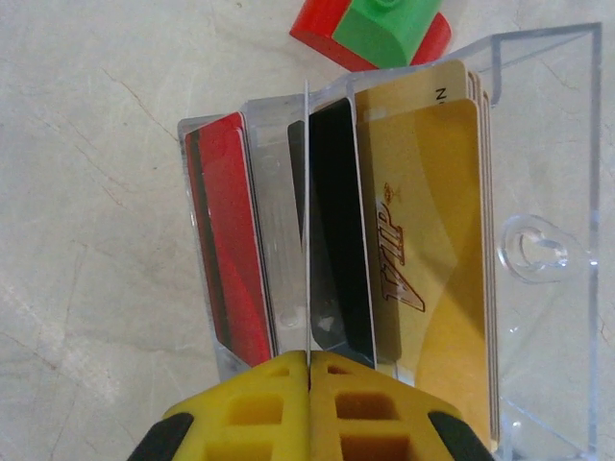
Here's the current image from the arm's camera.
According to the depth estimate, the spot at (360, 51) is 6 inches from the camera.
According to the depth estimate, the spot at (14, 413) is 7 inches from the camera.
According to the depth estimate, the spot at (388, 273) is 4 inches from the camera.
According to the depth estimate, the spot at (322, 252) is 5 inches from the camera.
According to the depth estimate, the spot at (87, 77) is 6 inches from the camera.
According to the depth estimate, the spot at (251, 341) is 5 inches from the camera.
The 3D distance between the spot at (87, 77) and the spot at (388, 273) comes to 6 inches.
